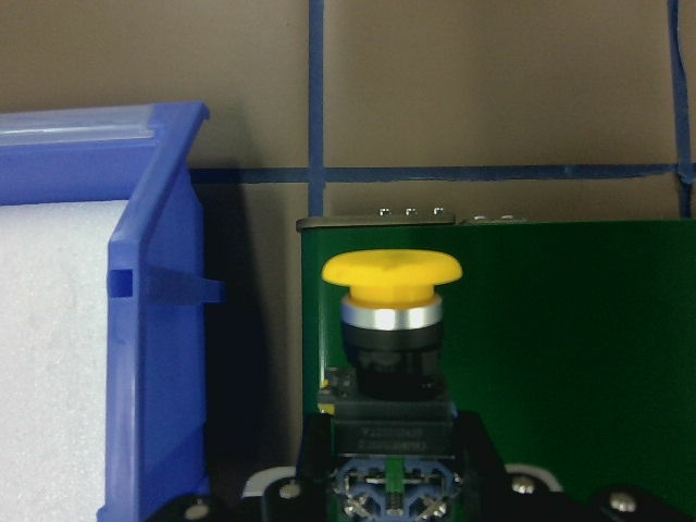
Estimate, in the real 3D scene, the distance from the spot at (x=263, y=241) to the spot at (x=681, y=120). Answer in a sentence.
They're about 28.8 cm apart.
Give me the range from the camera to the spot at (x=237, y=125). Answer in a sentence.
That's 33.0 cm.
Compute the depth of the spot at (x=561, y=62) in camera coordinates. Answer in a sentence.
I'd say 33.6 cm.
